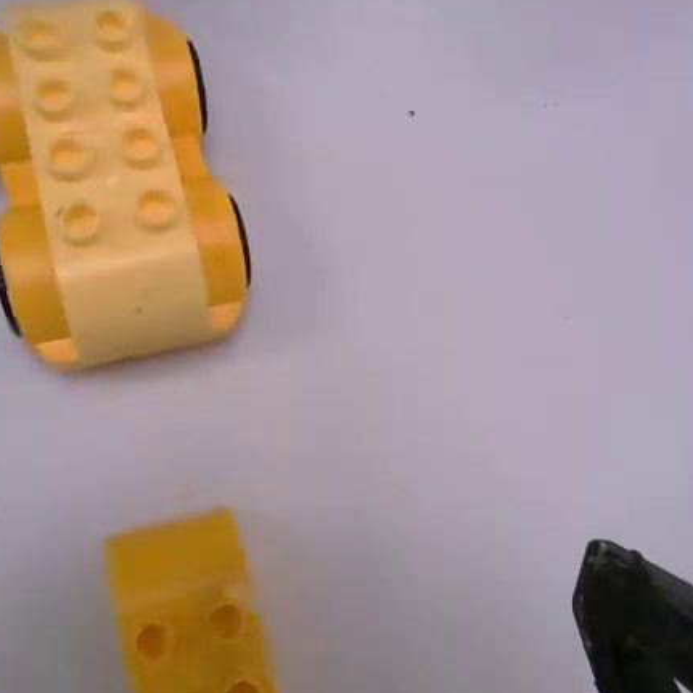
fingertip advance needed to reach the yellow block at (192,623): 3 cm
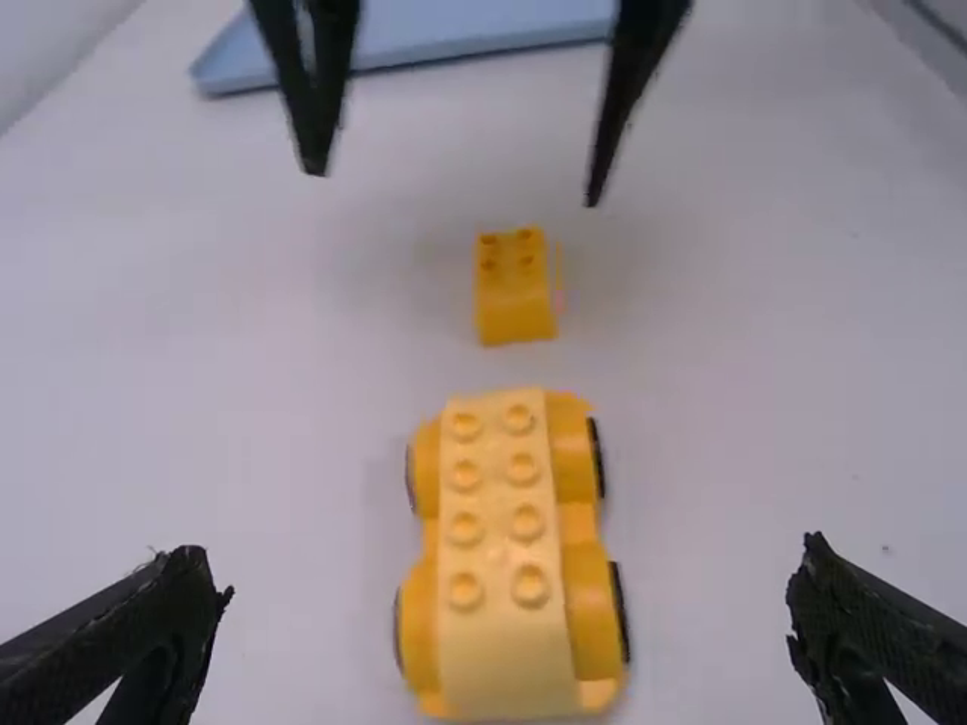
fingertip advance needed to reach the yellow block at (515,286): 16 cm
